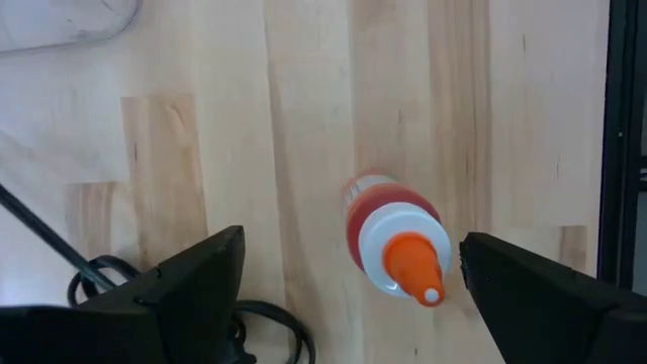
Length of the straight line joining point x=155, y=105 and point x=625, y=149 (centimeters)? A rough figure will do.
=> 28 cm
Is point x=625, y=149 nearer than 10 cm to the camera or not? True or false?
=> False
From where this photo was taken, how far away is point x=195, y=322 (centimeters)? A rough figure will do.
=> 7 cm
what is distance of point x=155, y=105 to the camera
Answer in centimeters. A rough figure will do.
=> 19 cm
what is distance of point x=277, y=89 to the camera
Answer in centimeters. A rough figure will do.
=> 19 cm
From where this photo was taken, how far away is point x=469, y=24 (centimeters)? A rough figure will do.
=> 19 cm
